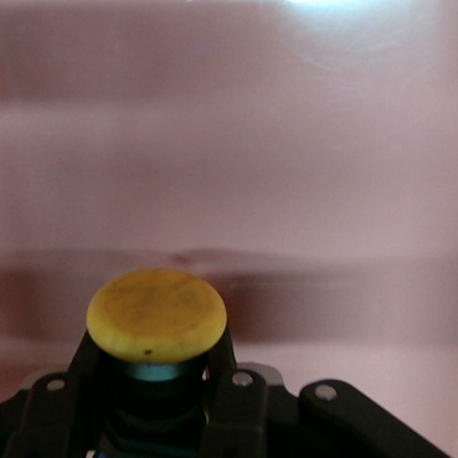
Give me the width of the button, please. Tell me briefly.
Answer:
To fit around the button, the fingers should spread 4.0 centimetres.
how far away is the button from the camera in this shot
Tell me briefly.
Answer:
The camera sees the button at a depth of 13.4 centimetres.
